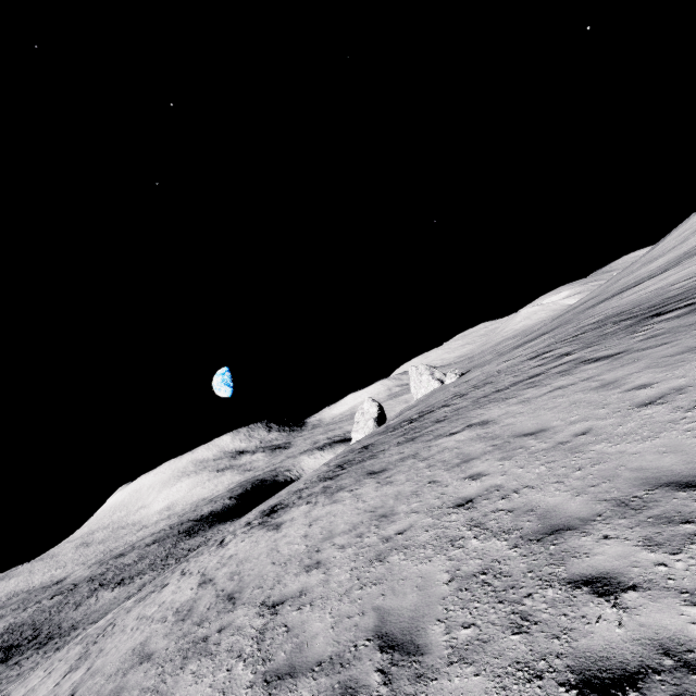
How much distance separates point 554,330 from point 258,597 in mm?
30714

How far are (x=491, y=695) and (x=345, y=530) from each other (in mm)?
5998

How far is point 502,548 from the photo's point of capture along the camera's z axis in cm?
491

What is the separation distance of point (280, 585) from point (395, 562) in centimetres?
311

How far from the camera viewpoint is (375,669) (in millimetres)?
3990

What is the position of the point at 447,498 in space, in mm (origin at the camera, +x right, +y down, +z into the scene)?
(2104, 3185, 7359)

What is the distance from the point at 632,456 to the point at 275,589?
7.22 metres

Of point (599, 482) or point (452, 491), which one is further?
point (452, 491)

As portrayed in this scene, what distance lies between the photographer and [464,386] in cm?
2420

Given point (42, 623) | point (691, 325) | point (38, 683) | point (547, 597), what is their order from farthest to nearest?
point (42, 623) → point (38, 683) → point (691, 325) → point (547, 597)

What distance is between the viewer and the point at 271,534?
12.2m

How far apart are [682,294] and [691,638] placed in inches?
723

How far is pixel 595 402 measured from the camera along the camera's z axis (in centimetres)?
812

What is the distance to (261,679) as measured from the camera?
15.9ft

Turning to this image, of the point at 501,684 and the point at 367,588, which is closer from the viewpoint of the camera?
the point at 501,684

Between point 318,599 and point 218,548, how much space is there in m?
12.5

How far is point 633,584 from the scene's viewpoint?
338 centimetres

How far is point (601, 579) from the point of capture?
3.62 metres

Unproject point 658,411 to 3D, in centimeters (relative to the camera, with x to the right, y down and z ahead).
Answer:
(562, 115, 630)

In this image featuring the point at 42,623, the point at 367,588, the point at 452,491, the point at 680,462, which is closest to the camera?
the point at 680,462

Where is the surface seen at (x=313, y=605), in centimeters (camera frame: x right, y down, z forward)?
(-60, 447, 605)

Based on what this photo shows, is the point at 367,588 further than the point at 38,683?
No

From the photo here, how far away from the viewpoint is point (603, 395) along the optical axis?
27.2ft
